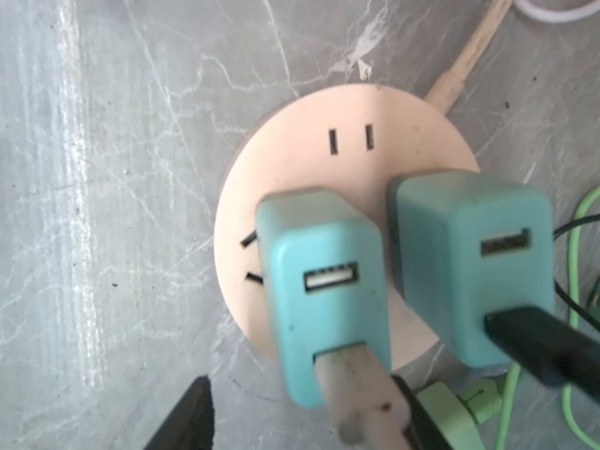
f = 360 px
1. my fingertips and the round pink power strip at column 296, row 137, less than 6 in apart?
yes
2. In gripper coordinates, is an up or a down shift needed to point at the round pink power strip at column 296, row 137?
up
